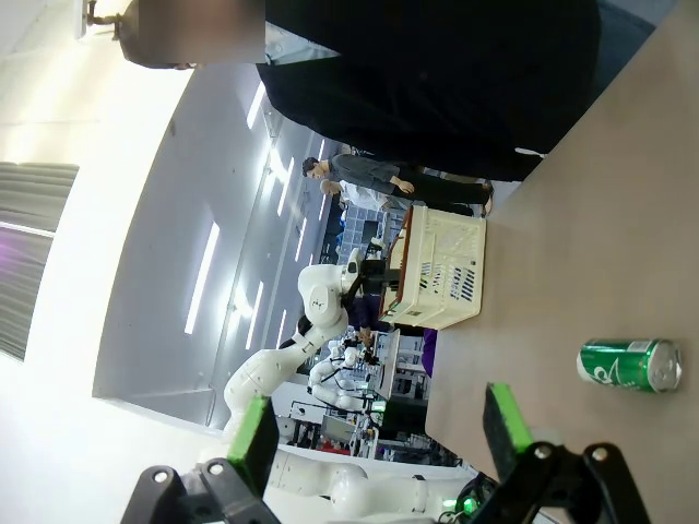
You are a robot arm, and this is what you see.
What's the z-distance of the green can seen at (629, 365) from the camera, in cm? 28.9 cm.
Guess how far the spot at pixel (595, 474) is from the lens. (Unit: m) 0.084 m.
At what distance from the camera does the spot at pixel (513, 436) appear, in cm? 11.0 cm.
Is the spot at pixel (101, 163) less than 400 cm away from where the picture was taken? Yep.
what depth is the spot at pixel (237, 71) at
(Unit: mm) 2890 mm.
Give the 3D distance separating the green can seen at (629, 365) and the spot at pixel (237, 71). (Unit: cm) 335.3 cm.
